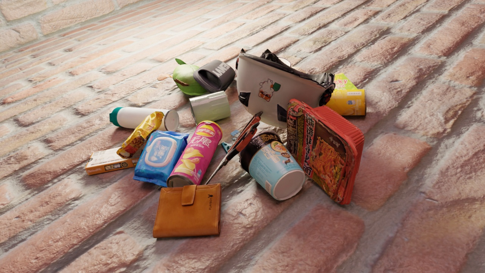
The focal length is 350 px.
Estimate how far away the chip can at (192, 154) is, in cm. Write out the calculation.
Edge pixels: (215, 122), (180, 187)
Actual size parallel to the image plane: about 17.3 cm
Apparent size = sqrt((215 - 180)^2 + (187 - 122)^2) = 74 px
Distance from the camera = focal length * actual size / apparent size = 350 * 17.3 / 74 = 81.8 cm
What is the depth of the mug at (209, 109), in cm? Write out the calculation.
Edge pixels: (191, 111), (229, 103)
Actual size parallel to the image plane: about 11.3 cm
Apparent size = sqrt((229 - 191)^2 + (111 - 103)^2) = 39 px
Distance from the camera = focal length * actual size / apparent size = 350 * 11.3 / 39 = 101.4 cm
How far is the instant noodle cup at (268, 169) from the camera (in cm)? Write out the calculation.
Edge pixels: (249, 141), (300, 190)
Actual size parallel to the image plane: about 14.6 cm
Apparent size = sqrt((300 - 249)^2 + (190 - 141)^2) = 71 px
Distance from the camera = focal length * actual size / apparent size = 350 * 14.6 / 71 = 72.0 cm
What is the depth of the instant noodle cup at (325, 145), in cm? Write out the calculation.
Edge pixels: (290, 100), (348, 203)
Actual size parallel to the image plane: about 23.0 cm
Apparent size = sqrt((348 - 290)^2 + (203 - 100)^2) = 118 px
Distance from the camera = focal length * actual size / apparent size = 350 * 23.0 / 118 = 68.2 cm
